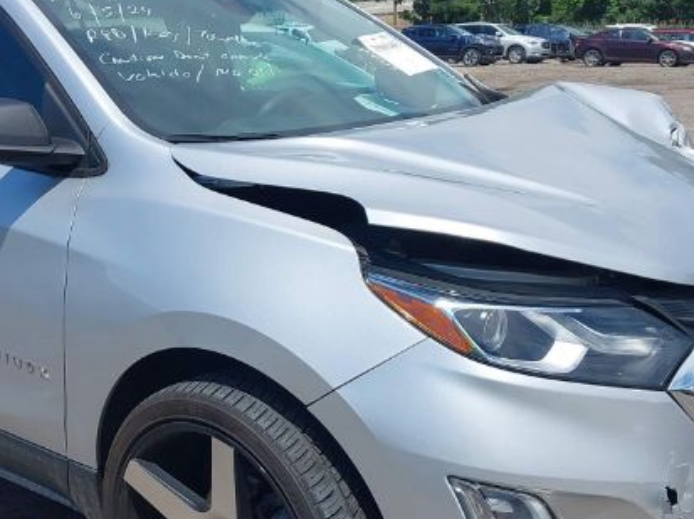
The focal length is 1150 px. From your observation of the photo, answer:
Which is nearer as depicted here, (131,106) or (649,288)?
(649,288)

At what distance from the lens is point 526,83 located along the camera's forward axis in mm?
32191

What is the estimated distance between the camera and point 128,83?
10.3ft

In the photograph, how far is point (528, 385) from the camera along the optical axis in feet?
7.75

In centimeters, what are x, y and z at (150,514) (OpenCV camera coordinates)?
(-51, 67, 295)

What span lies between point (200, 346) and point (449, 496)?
0.69m

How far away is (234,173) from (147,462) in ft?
2.49

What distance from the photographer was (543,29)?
4923 centimetres

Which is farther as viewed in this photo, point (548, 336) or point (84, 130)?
point (84, 130)

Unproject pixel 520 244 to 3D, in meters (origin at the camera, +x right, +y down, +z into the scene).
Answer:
(0.37, -0.03, 2.49)

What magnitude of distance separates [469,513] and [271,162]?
3.14 ft

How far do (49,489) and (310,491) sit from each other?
3.59 ft

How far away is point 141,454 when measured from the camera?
9.32 feet

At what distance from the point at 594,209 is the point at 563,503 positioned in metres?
0.70

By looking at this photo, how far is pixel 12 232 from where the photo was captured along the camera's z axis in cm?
309

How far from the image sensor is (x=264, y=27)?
12.1 feet

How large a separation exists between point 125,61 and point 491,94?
147 centimetres

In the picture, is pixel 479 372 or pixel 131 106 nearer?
pixel 479 372

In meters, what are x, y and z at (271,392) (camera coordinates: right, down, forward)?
(-0.17, 0.31, 2.63)

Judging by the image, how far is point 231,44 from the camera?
11.5 ft

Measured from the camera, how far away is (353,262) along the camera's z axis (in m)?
2.53
